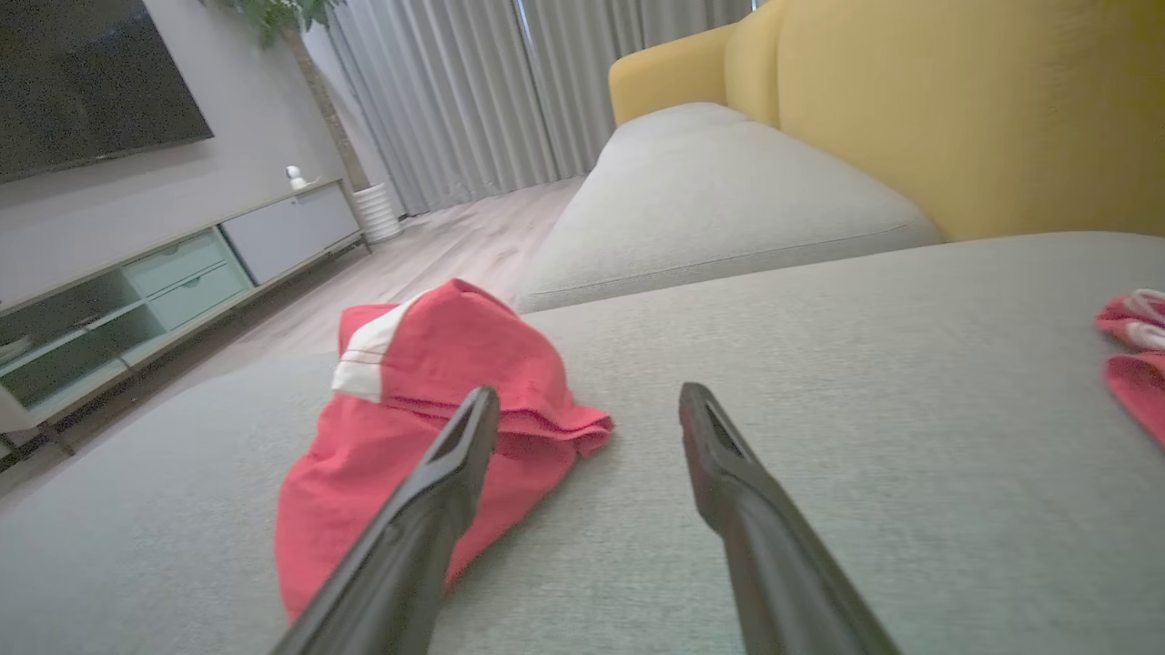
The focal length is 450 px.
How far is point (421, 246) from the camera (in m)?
2.772
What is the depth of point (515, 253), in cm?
208.1
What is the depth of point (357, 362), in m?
0.186
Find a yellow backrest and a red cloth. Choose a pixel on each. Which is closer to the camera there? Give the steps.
Yellow backrest: pixel (985, 101), depth ≈ 44.4 cm
Red cloth: pixel (447, 344), depth ≈ 20.2 cm
Depths: 20.2 < 44.4
Closer to the camera: red cloth
